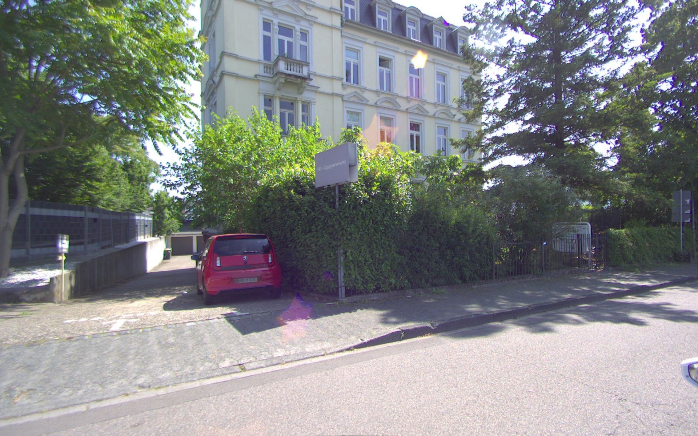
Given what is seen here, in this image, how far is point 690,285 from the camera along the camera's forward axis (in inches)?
372

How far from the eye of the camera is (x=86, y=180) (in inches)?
892

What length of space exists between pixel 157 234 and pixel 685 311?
39.0 m

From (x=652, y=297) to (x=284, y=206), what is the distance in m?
8.53

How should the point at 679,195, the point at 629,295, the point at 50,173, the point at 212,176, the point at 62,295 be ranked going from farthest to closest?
the point at 50,173 > the point at 679,195 > the point at 212,176 > the point at 62,295 > the point at 629,295

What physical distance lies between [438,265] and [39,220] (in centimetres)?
1237

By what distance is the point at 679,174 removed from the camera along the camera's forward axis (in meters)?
15.6

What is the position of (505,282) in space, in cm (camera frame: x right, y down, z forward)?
(390, 152, 908)

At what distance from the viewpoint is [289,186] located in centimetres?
902

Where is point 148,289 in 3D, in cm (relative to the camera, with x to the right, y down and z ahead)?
(-628, 205, 1107)

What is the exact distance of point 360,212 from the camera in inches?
283

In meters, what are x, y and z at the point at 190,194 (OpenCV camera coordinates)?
(-5.31, -0.82, 11.77)

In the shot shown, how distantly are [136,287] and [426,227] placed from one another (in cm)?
1007

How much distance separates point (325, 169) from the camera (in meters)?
7.26

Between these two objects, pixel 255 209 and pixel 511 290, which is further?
pixel 255 209

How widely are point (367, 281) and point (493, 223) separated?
5135mm

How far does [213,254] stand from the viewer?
739 centimetres

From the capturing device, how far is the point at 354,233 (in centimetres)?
724

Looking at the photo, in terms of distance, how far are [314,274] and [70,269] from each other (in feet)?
25.1

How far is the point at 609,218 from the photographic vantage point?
17.0 metres

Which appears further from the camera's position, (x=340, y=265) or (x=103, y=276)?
(x=103, y=276)

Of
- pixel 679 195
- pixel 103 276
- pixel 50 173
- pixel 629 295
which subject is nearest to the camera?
pixel 629 295

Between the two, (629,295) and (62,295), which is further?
(62,295)
